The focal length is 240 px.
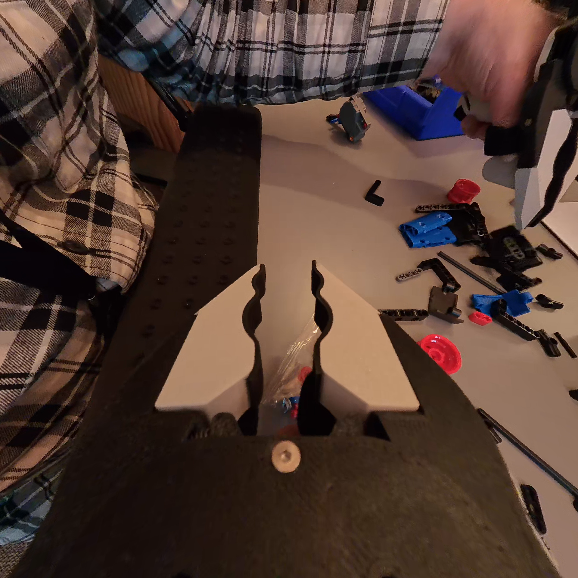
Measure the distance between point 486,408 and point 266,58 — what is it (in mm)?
376

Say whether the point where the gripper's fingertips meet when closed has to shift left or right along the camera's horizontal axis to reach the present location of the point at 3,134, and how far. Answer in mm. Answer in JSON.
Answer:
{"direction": "left", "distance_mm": 153}

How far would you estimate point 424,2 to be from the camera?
8.19 inches

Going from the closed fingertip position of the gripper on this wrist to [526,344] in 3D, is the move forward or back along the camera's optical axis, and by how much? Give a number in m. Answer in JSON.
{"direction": "forward", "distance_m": 0.065}

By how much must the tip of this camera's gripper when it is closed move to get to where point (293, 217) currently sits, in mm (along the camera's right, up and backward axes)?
(5, 67, -124)

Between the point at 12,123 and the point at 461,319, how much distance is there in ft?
1.078

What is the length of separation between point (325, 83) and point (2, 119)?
0.269 metres

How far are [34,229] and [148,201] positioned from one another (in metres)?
0.114

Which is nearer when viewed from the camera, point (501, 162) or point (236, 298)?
point (236, 298)

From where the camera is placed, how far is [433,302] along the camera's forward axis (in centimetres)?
22.8

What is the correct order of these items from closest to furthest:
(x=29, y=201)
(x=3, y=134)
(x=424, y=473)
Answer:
(x=424, y=473) → (x=3, y=134) → (x=29, y=201)

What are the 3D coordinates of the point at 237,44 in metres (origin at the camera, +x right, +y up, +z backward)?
(-0.052, 0.248, -0.246)

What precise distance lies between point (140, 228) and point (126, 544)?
20.1 centimetres

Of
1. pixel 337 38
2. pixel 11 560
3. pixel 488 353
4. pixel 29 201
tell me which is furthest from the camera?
pixel 11 560

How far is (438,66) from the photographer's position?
0.798 ft

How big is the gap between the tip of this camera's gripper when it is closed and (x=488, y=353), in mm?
194

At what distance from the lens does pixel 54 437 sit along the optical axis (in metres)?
0.176

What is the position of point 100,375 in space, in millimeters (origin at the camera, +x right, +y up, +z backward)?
(-119, -55, -153)

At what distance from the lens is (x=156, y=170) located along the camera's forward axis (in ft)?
1.430

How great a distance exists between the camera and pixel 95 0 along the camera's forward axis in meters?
0.203

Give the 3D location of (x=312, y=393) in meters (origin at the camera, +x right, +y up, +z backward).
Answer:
(0.017, -0.074, -0.172)

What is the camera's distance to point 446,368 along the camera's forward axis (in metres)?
0.184

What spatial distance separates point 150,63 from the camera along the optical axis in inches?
10.07

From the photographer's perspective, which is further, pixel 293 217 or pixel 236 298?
pixel 293 217

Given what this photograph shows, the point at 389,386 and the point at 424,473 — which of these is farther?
the point at 389,386

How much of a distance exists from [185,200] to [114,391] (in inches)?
7.06

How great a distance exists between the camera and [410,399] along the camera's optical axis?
6.5 centimetres
